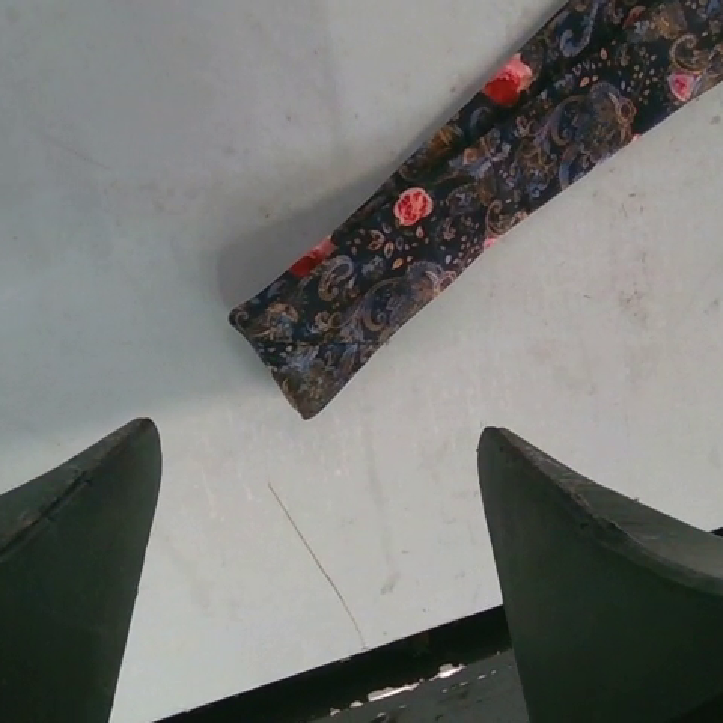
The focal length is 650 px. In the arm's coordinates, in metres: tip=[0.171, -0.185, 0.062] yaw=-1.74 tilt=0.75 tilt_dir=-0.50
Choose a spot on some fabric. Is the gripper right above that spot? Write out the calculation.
Fabric: at (622, 59)
Where the gripper would land: (261, 386)
Offset right in the image ≈ 0.120 m
Offset up in the image ≈ 0.105 m
Image right, in the arm's axes = (cos(yaw), sin(yaw)) = (cos(-1.74), sin(-1.74)) = (-0.168, -0.986)
Image up, in the arm's axes = (-sin(yaw), cos(yaw)) = (0.986, -0.168)
Move = offset right * image right + offset up * image up = 0.120 * (-0.168, -0.986) + 0.105 * (0.986, -0.168) = (0.083, -0.136) m
Goal = tip + move = (0.171, -0.185) + (0.083, -0.136) = (0.254, -0.321) m
Distance to move = sqrt(0.083^2 + (-0.136)^2) = 0.159 m
Lined up (within 0.02 m)? 0.159 >= 0.02, so no
